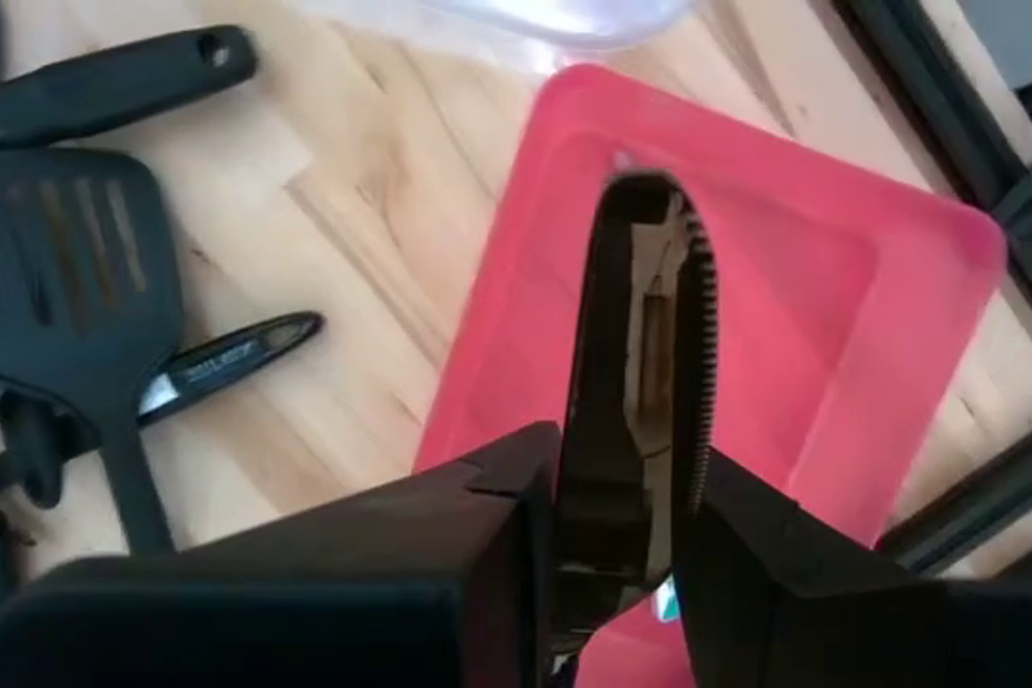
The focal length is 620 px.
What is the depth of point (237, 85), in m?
0.271
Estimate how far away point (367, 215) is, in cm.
29.3
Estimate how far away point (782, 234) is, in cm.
29.6
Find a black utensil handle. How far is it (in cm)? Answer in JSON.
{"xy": [27, 419], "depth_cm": 27.2}
